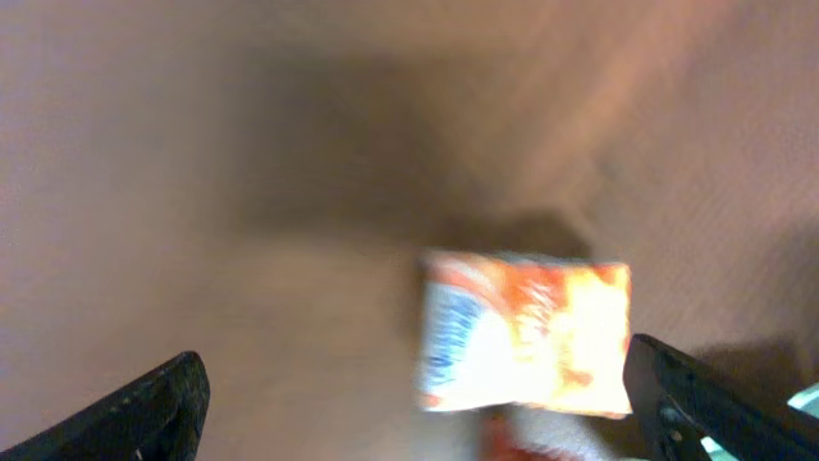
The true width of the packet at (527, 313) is 7.0 centimetres.
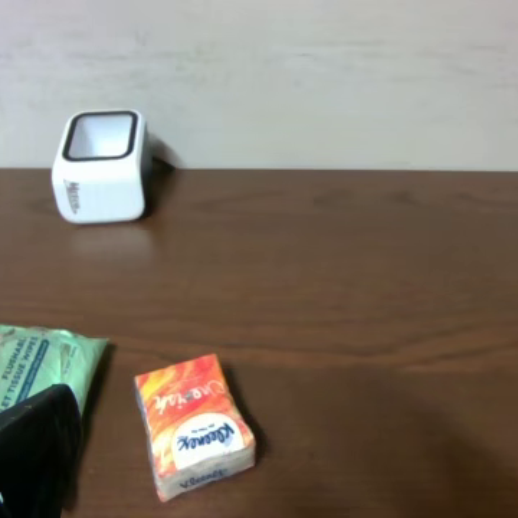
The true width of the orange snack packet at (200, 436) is 4.7 centimetres.
